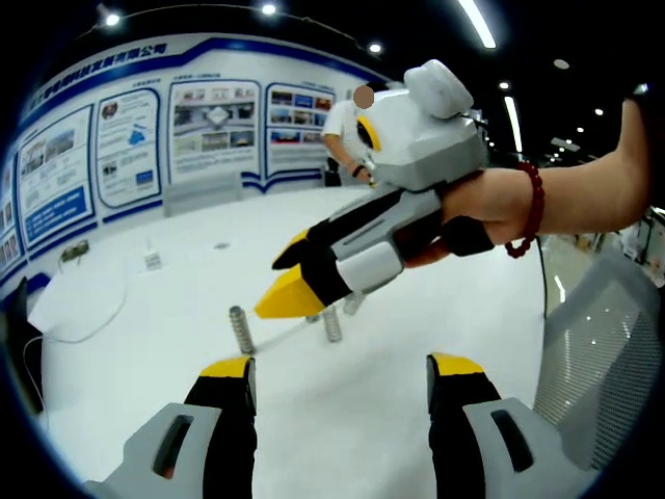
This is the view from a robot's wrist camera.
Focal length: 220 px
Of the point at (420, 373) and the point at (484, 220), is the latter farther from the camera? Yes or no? no
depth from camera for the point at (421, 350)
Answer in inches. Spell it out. eight inches
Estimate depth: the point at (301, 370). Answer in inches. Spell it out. seven inches
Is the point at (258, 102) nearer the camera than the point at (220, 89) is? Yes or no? no
